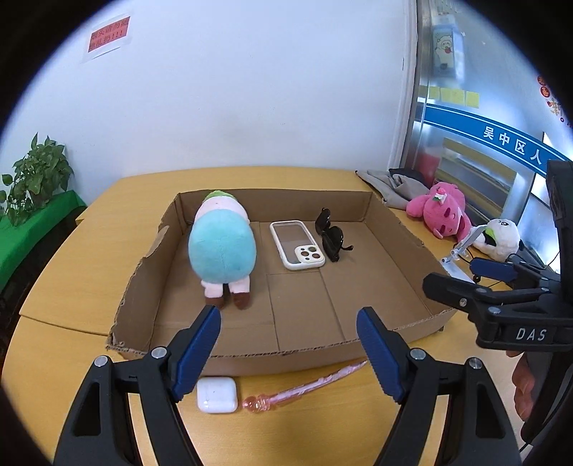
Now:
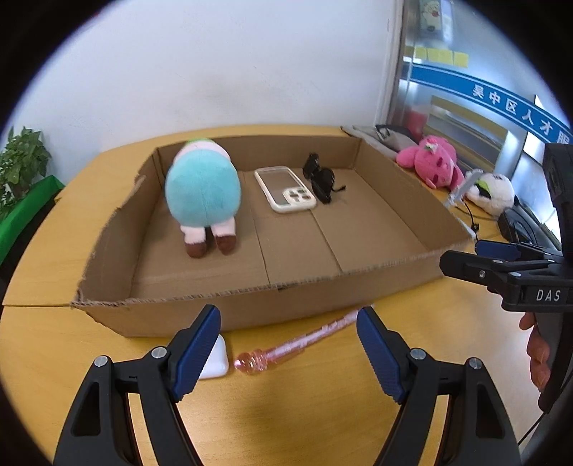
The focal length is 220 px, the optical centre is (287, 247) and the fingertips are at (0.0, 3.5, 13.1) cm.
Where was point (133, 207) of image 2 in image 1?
[157, 255]
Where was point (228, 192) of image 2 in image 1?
[245, 257]
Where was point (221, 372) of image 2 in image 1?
[231, 409]
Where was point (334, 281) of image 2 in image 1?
[329, 348]
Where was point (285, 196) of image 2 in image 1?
[297, 254]
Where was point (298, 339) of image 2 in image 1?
[297, 388]
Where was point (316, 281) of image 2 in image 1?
[313, 349]
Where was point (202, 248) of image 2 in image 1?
[220, 302]
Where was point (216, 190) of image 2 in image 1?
[235, 256]
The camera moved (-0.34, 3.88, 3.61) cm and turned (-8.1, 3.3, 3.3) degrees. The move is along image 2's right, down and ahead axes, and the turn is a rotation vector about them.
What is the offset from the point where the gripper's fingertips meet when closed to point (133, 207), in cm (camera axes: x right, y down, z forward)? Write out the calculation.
Match in image 1: (157, 255)
Lens distortion: too large to triangulate
Depth by eye ≈ 23.9 cm
Right of the camera ≈ -20.7 cm
Down from the camera ≈ -5.4 cm
Offset = (right, down, depth) - fingertips = (-20.7, -5.4, 23.9) - (0.0, 3.5, 13.1) = (-20.7, -8.9, 10.8) cm
Is that point where the fingertips would close? no
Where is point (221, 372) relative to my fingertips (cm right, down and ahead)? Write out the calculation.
Match in image 1: (231, 409)
Lens distortion: too large to triangulate
Depth by eye ≈ 15.9 cm
Right of the camera ≈ -5.6 cm
Down from the camera ≈ 10.6 cm
Offset = (right, down, depth) - fingertips = (-5.6, 10.6, 15.9) - (0.0, 3.5, 13.1) = (-5.6, 7.1, 2.8) cm
Is that point where the fingertips would close? no
